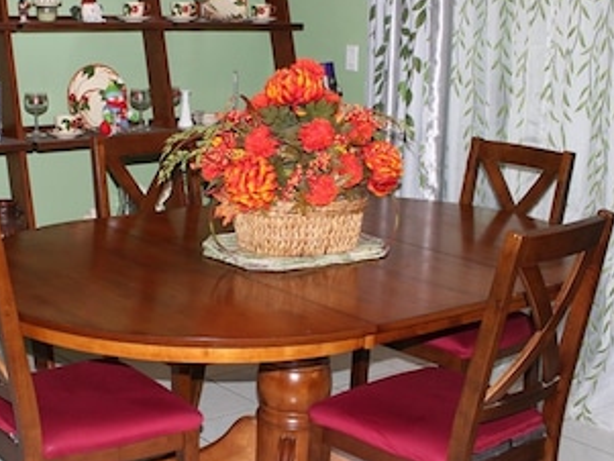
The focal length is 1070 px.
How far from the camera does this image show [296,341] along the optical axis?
217cm

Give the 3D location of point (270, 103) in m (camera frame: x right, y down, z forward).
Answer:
(-0.09, -0.31, 2.60)

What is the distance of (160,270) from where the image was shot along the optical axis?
8.62ft

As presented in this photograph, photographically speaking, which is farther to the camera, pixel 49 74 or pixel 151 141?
pixel 49 74

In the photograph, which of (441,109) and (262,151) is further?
(441,109)

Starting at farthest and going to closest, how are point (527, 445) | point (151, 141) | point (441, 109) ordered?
point (441, 109)
point (151, 141)
point (527, 445)

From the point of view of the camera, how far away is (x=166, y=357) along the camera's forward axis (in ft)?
7.01

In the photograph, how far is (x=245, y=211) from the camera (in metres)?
2.60

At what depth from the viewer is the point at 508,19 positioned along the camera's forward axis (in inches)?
156

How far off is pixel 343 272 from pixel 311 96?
1.43ft

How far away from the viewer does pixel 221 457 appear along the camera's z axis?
120 inches

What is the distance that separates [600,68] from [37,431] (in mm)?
2357

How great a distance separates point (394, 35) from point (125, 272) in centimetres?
213

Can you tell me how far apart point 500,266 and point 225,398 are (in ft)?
6.10

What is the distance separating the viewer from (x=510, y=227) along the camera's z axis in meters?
3.19

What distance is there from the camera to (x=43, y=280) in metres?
2.50

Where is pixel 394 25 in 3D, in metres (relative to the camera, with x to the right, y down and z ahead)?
(0.35, -0.83, 4.35)

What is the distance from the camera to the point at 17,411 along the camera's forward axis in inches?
88.4

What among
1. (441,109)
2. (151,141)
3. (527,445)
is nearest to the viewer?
(527,445)

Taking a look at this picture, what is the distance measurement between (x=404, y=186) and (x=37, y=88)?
1596 millimetres

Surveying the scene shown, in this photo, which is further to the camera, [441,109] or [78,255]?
[441,109]

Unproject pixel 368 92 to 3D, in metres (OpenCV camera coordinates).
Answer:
(0.26, -0.59, 4.64)

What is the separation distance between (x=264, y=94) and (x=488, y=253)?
2.45 feet
